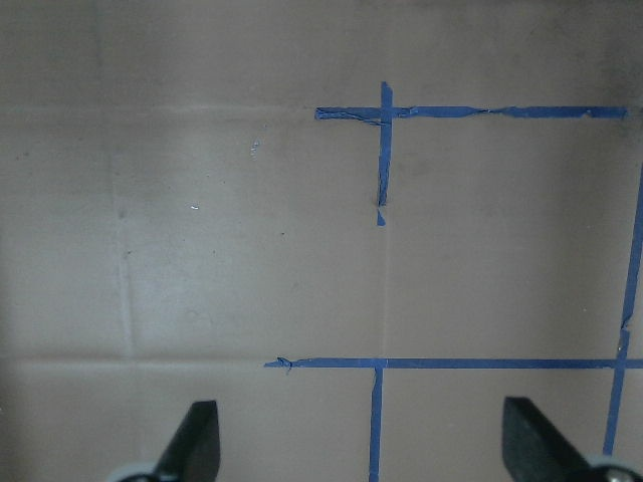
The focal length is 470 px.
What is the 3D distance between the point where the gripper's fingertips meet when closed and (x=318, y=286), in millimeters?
291

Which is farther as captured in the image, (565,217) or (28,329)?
(28,329)

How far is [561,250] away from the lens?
441mm

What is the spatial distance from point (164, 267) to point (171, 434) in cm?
17.9

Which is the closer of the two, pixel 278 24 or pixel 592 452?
pixel 278 24

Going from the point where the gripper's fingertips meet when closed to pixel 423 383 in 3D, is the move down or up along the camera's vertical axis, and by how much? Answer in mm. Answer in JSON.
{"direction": "down", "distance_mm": 85}

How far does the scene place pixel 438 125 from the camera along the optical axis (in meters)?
0.419

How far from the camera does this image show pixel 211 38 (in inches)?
16.01

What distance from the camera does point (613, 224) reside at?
435mm

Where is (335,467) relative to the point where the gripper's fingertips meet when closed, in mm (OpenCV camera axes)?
(0, 180, 330)

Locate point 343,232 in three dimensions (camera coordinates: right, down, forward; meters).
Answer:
(0.018, -0.008, 0.440)

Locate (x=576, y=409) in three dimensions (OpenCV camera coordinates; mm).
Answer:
(257, 171, 474)

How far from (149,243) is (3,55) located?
0.679 ft

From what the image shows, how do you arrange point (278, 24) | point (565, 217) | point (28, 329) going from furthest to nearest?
point (28, 329)
point (565, 217)
point (278, 24)

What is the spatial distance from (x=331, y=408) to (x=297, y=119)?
0.287 m

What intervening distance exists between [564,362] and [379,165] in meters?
0.270

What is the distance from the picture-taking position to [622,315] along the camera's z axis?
0.453 metres

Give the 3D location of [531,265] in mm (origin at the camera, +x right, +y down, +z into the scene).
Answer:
(198, 23, 444)

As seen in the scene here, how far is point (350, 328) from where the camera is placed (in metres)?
0.459

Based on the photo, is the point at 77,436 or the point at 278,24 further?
the point at 77,436

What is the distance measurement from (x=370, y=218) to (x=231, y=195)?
0.131 metres

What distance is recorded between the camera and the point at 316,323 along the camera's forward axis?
0.458 m

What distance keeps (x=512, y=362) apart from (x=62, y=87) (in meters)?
0.496

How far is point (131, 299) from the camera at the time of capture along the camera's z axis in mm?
455

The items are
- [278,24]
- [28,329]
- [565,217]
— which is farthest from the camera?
[28,329]

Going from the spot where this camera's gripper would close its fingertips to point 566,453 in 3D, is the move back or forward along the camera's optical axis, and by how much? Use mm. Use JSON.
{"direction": "back", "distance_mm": 49}

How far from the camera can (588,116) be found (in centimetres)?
41.6
